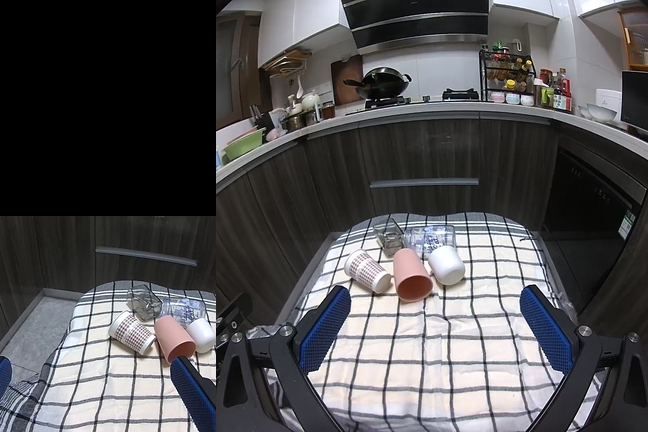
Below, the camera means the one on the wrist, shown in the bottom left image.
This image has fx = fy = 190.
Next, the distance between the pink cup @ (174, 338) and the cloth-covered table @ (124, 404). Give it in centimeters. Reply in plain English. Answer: Between the pink cup @ (174, 338) and the cloth-covered table @ (124, 404), the distance is 16.8 cm.
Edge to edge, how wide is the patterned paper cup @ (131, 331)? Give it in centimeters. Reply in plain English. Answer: Edge to edge, the patterned paper cup @ (131, 331) spans 6.0 cm.
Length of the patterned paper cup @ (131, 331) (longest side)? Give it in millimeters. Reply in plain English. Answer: In real life, the patterned paper cup @ (131, 331) is about 97 mm long.
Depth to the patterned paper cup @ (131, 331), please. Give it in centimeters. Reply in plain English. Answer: The camera sees the patterned paper cup @ (131, 331) at a depth of 40.3 cm.
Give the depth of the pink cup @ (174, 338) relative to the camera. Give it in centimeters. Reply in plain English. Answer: Looking through the camera, the pink cup @ (174, 338) is about 36.9 cm away.
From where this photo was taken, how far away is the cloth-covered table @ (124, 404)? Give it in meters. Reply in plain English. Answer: From where the picture was taken, the cloth-covered table @ (124, 404) is about 0.322 m away.
